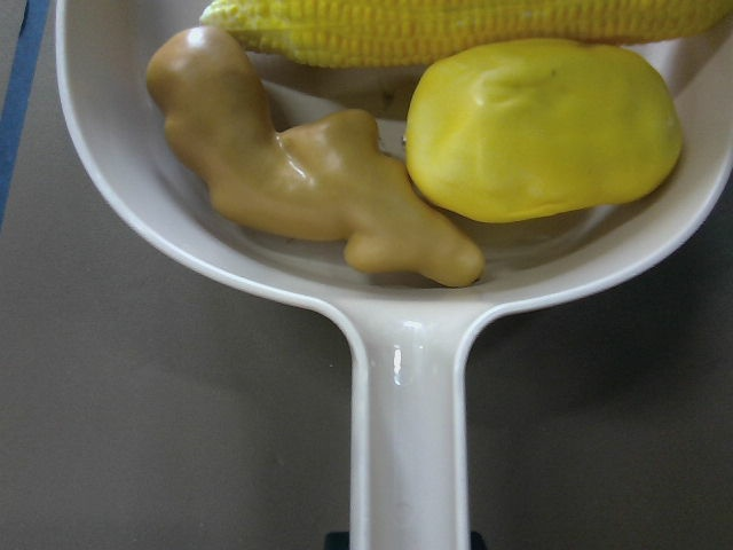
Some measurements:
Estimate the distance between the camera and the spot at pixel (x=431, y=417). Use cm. 13.4 cm.
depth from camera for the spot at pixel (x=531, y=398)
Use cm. 21.5 cm.
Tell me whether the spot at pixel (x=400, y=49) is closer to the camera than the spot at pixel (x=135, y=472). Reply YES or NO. YES.
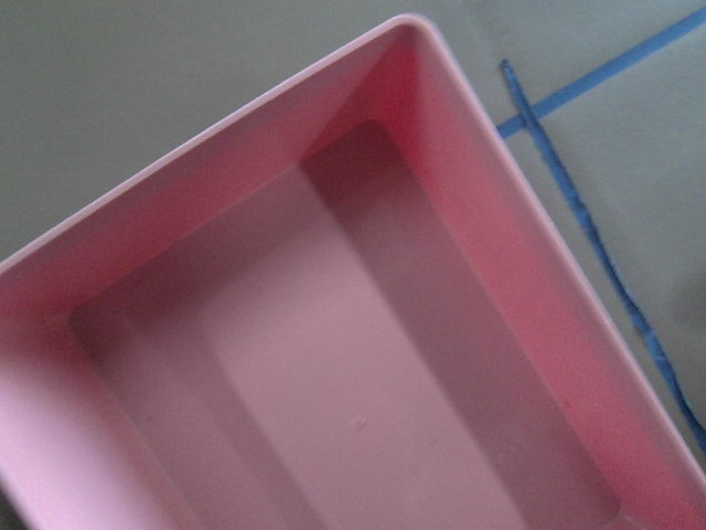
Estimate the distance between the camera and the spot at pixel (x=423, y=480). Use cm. 31.7 cm.
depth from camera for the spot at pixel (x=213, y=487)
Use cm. 30.7 cm.
